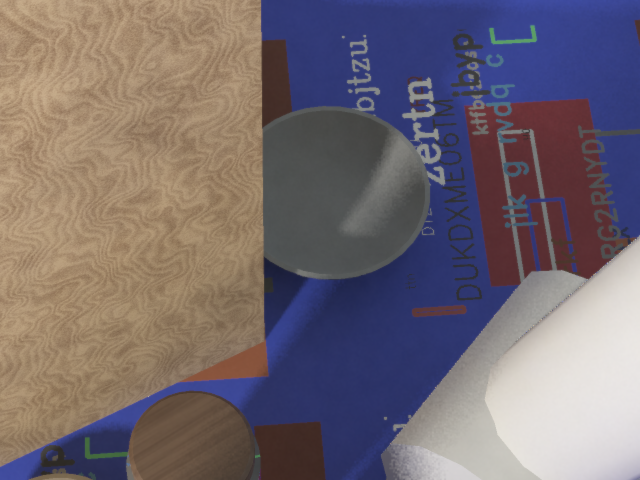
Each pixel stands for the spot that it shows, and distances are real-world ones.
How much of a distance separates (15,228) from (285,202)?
0.296 meters

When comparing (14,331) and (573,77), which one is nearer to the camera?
(14,331)

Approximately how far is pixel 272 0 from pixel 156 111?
0.385 metres

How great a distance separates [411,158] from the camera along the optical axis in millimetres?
998

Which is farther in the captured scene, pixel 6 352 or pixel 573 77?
pixel 573 77

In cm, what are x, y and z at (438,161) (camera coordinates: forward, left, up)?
(103.0, -7.2, 4.8)

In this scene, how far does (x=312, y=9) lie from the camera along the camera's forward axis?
108.2 cm

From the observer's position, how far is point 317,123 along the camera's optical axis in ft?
3.325

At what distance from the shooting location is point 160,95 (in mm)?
707

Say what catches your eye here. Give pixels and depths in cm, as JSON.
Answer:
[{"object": "bowl", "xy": [339, 192], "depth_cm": 101.3}]

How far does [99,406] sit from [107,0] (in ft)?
1.139

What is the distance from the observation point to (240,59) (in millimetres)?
715

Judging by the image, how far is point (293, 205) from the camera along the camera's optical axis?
1.008 m

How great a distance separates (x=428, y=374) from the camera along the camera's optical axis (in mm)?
961

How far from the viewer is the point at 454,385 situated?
2.575 ft

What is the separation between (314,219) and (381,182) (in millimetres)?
47

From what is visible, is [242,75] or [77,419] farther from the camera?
[77,419]

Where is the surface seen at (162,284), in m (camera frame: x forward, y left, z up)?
(0.848, 0.079, -0.022)
